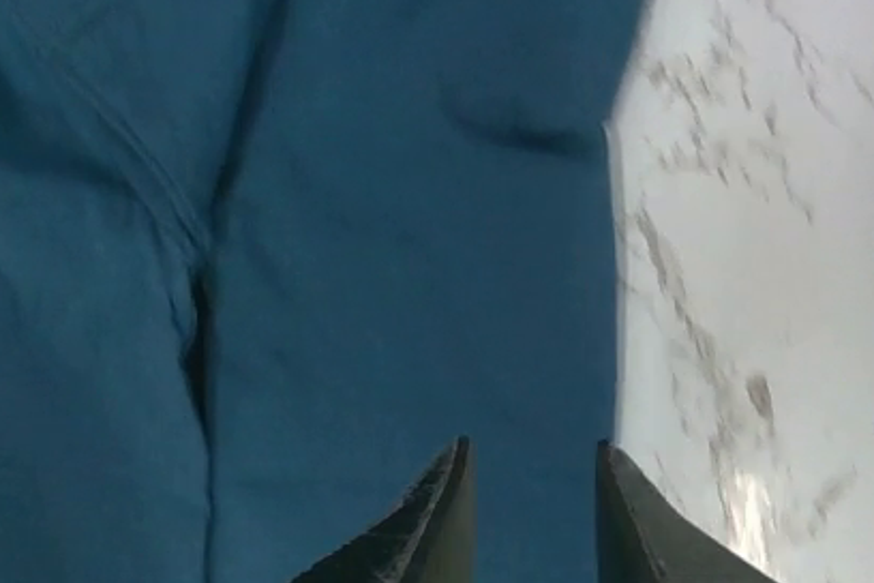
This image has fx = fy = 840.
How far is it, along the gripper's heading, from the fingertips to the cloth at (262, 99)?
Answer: 16.0cm
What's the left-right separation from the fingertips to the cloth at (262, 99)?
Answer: 8.9cm to the left
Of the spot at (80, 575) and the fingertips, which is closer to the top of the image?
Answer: the fingertips
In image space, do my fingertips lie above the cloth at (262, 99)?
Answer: no
